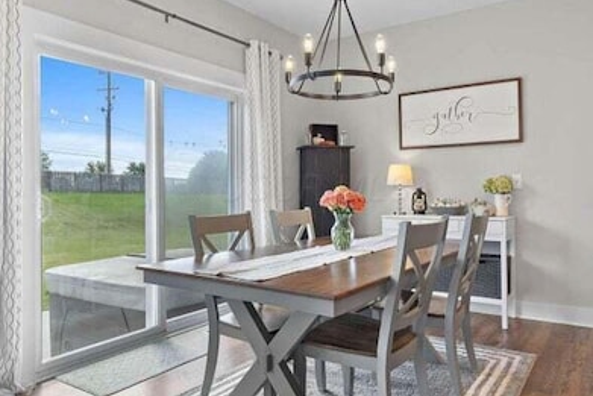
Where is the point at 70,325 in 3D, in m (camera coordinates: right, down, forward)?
(-1.43, 0.81, 3.00)

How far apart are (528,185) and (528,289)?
0.87m

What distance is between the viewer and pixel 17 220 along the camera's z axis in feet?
8.21

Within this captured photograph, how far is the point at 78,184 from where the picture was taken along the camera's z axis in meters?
3.03

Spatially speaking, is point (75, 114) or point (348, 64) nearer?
point (75, 114)

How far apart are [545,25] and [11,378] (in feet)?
14.5

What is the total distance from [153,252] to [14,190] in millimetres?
1149

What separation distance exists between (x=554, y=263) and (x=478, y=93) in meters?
1.58

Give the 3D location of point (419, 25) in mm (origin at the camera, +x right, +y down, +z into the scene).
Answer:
(1183, -1661, 4328)

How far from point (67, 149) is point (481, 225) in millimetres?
2558

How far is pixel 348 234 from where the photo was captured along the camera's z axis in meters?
2.56

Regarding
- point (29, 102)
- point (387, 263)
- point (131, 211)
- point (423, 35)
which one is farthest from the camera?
point (423, 35)

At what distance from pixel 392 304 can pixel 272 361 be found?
578 mm

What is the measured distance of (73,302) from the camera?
303 centimetres

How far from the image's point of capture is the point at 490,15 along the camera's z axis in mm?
3945

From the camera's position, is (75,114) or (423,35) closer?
(75,114)

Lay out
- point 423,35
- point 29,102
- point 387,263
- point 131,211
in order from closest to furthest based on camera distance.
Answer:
point 387,263
point 29,102
point 131,211
point 423,35

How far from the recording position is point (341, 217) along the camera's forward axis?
2.58 meters

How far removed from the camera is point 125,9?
315cm

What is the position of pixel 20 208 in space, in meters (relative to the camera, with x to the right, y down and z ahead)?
(-1.48, 0.05, 2.53)

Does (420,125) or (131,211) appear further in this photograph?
(420,125)

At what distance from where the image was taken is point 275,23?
175 inches

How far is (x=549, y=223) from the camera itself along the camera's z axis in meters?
3.74
